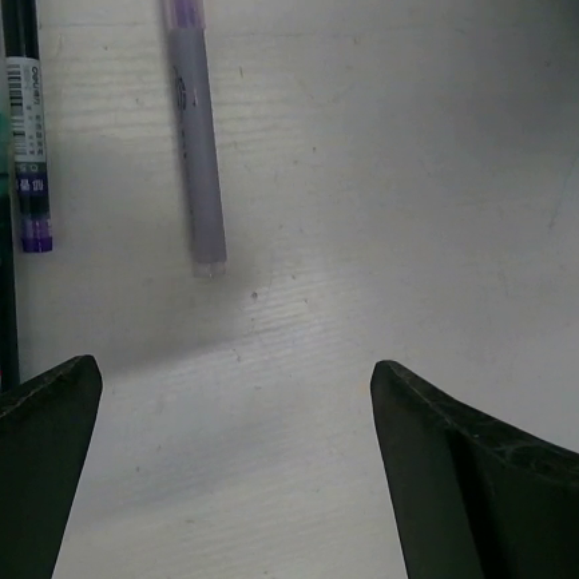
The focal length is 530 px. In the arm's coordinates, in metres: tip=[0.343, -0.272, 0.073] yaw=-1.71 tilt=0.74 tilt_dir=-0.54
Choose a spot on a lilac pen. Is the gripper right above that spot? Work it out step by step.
Lilac pen: at (203, 199)
Going straight down, the gripper lands at: (193, 327)
Offset right in the image ≈ 0.004 m
Offset up in the image ≈ 0.047 m
Image right, in the arm's axes = (cos(yaw), sin(yaw)) = (cos(-1.71), sin(-1.71)) = (-0.139, -0.990)
Image up, in the arm's axes = (-sin(yaw), cos(yaw)) = (0.990, -0.139)
Move = offset right * image right + offset up * image up = 0.004 * (-0.139, -0.990) + 0.047 * (0.990, -0.139) = (0.046, -0.010) m
Target = tip + move = (0.343, -0.272) + (0.046, -0.010) = (0.389, -0.282) m
Distance to move = sqrt(0.046^2 + (-0.010)^2) = 0.047 m
Lined up (within 0.02 m)? 0.047 >= 0.02, so no
